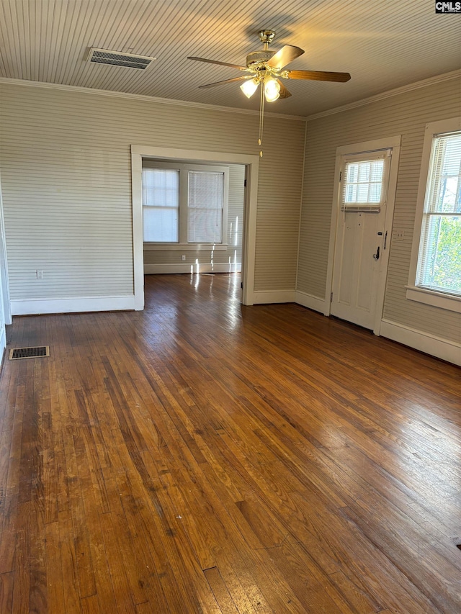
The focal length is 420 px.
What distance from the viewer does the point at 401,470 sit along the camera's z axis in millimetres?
2580

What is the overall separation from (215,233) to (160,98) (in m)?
4.63

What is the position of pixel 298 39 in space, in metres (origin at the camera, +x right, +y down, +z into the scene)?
(0.59, -2.31, 3.63)

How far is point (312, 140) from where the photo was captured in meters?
6.62

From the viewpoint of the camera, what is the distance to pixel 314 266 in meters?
6.77

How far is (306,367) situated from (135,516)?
254cm

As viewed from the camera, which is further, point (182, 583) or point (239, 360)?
point (239, 360)

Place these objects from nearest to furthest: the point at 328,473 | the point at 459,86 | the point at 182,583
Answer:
the point at 182,583 < the point at 328,473 < the point at 459,86

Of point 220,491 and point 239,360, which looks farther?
point 239,360

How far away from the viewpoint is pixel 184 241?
9961mm

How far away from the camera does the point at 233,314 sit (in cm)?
640

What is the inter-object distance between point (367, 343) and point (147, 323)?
2.85 metres

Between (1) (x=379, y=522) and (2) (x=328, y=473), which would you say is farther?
(2) (x=328, y=473)

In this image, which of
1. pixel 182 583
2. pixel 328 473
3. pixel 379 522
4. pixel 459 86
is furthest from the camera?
pixel 459 86

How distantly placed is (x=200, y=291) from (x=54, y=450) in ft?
18.1

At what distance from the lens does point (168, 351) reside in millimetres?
4590

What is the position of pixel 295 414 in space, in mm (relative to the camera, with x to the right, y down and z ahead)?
(505, 837, 3262)

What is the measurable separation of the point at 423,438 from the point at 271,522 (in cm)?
144

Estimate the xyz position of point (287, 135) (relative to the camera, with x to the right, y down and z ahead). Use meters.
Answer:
(0.90, -2.72, 6.67)

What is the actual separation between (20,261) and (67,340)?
5.06ft

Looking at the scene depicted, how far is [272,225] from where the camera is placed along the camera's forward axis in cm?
688

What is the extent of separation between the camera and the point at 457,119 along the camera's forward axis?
4.19 metres

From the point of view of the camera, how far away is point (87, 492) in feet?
7.51
